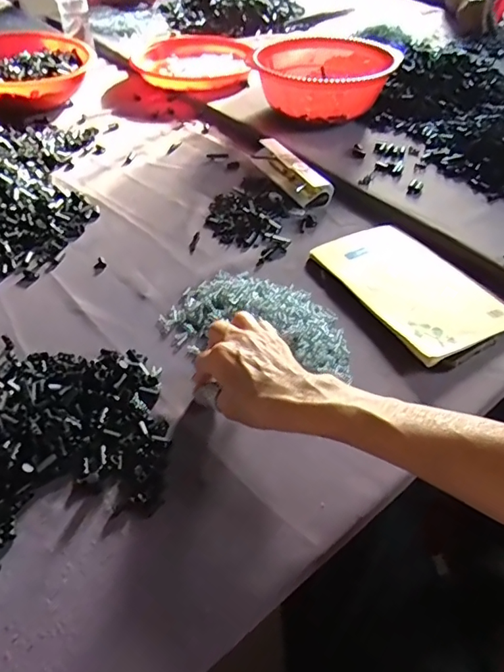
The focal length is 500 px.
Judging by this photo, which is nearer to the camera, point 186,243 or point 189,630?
point 189,630

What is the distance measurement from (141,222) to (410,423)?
46.8 cm

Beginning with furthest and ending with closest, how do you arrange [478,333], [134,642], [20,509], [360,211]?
[360,211]
[478,333]
[20,509]
[134,642]

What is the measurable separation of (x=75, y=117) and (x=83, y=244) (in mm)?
421

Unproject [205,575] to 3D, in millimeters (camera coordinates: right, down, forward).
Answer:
(-32, 164, 341)

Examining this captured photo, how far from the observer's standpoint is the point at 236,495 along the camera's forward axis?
38.8 cm

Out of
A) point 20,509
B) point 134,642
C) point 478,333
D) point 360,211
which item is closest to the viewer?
point 134,642

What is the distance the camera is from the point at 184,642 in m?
0.31

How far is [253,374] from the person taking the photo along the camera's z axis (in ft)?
1.23

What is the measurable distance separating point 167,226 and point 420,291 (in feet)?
1.10

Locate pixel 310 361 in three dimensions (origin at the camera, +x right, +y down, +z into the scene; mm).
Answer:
(56, 24, 469)

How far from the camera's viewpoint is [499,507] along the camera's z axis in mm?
322

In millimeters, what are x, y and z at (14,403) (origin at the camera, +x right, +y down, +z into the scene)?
(-200, 56, 415)

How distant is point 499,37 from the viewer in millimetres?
1181

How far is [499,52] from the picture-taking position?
1168mm

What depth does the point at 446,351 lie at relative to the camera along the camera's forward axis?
18.77 inches

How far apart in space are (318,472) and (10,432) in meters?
0.25

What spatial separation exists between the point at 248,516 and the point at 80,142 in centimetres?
70.9

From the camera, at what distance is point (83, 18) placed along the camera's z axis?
1076 mm

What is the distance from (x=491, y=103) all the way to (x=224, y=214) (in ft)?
1.88

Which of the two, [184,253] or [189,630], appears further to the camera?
[184,253]

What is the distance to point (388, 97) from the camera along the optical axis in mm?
874

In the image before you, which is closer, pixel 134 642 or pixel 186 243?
pixel 134 642
